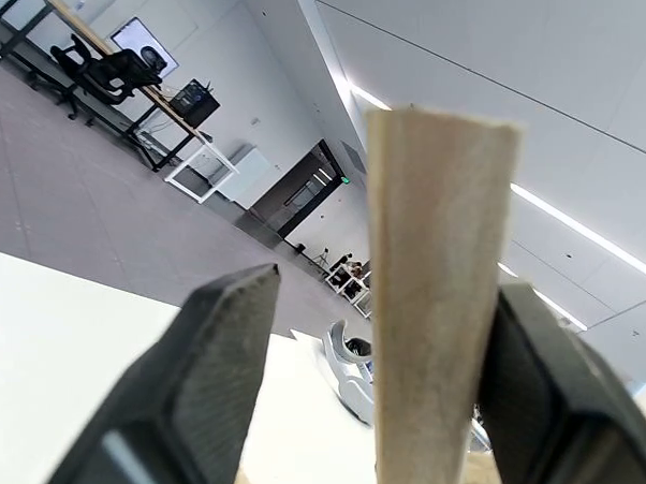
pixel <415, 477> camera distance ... 8.0 centimetres
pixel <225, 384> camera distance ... 6.6 centimetres
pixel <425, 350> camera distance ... 6.7 centimetres
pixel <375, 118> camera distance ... 6.6 centimetres
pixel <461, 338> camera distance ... 6.5 centimetres
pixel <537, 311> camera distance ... 6.1 centimetres
